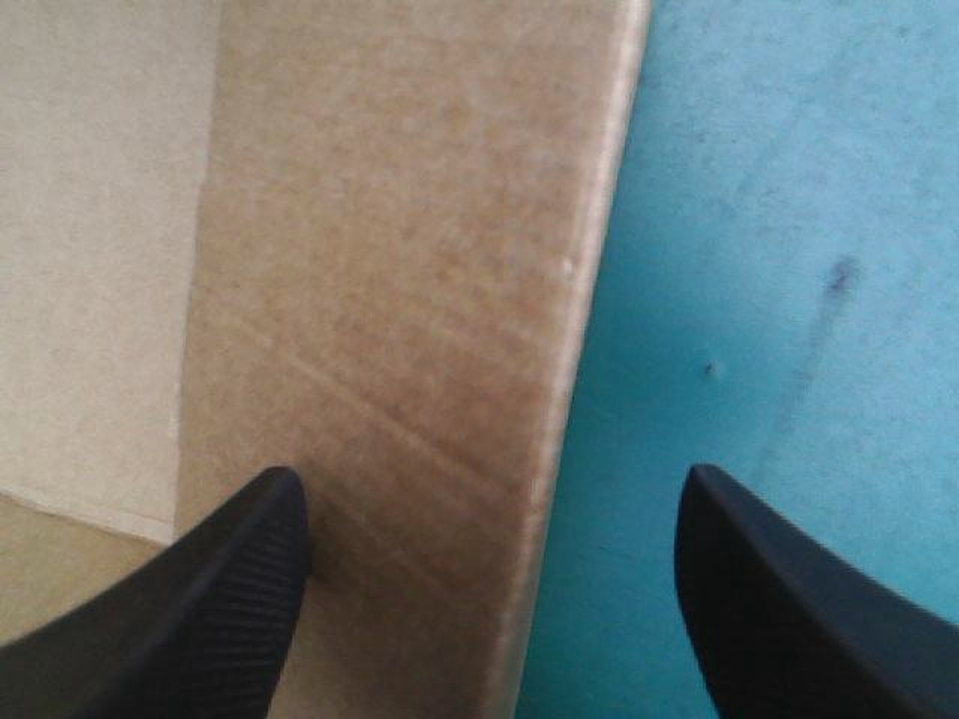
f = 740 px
Operator: How far laterally do the gripper fingers have to travel to be aligned with the smooth teal-green cover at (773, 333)?
Robot: Probably 3 inches right.
Operator: Operator question: is the brown cut-cardboard box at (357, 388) to the gripper's left in this view? Yes or no?
Robot: yes
Operator: Would the gripper still be short of the smooth teal-green cover after advancing 7 inches in the direction it points? Yes or no?
Robot: no
Operator: From the camera, how far is the brown cut-cardboard box?
Robot: Roughly 5 inches.
